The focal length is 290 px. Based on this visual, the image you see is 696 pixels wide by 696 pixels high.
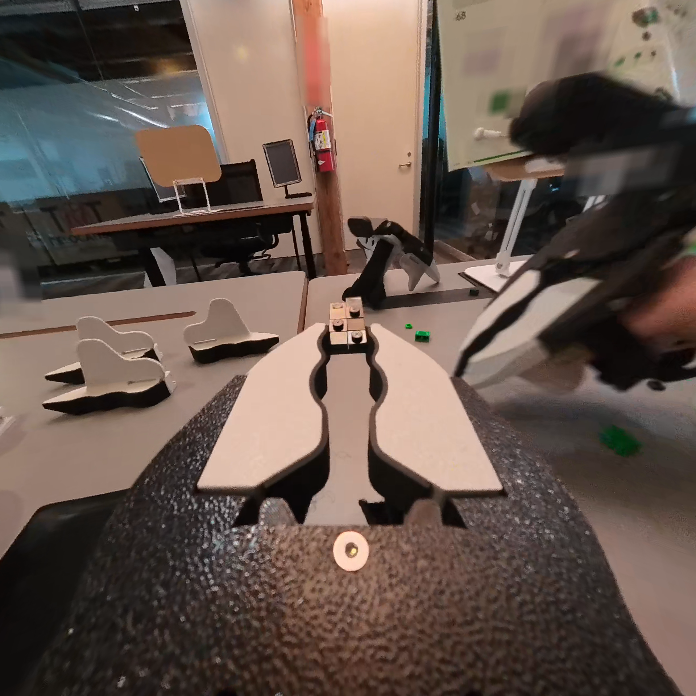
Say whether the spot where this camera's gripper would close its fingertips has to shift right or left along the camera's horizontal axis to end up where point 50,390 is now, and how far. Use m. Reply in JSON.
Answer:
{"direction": "left", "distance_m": 0.283}

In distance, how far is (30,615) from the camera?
0.115 metres

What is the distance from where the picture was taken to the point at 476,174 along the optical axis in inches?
128.13

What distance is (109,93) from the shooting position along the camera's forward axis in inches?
117.06

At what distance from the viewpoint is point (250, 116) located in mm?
3033

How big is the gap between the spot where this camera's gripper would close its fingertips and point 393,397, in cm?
6.3

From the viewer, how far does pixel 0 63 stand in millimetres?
2810

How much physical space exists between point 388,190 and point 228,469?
156.88 inches

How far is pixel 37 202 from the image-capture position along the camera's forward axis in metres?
3.414

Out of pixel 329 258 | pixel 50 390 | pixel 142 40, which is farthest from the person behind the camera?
pixel 142 40

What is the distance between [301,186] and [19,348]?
3.420 m

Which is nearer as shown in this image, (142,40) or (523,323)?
(523,323)

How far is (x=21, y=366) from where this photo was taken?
0.324 metres

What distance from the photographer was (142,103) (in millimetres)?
3010

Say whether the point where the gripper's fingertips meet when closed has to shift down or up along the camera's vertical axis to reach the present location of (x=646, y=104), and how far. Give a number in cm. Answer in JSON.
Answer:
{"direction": "up", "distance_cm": 10.4}

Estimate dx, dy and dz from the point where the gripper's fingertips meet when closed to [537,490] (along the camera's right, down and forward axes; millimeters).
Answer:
(41, 40, -81)

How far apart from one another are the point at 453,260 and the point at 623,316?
3.117m

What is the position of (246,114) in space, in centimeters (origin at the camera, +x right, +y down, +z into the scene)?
(-104.8, -242.1, 302.1)

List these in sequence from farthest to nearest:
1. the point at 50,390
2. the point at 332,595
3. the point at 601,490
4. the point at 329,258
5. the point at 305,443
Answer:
the point at 329,258 > the point at 50,390 > the point at 601,490 > the point at 305,443 > the point at 332,595

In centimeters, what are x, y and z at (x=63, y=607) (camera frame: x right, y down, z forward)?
(-11.2, 10.3, 11.6)

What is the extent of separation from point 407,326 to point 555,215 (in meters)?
3.519

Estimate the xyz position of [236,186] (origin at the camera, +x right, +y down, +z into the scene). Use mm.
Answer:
(-901, -1302, 2354)

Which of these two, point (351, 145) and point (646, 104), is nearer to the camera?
point (646, 104)

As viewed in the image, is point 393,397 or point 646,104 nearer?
point 393,397

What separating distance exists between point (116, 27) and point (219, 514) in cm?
455.5

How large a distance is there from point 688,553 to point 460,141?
15.27 inches

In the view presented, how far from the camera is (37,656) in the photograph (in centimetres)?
10.4
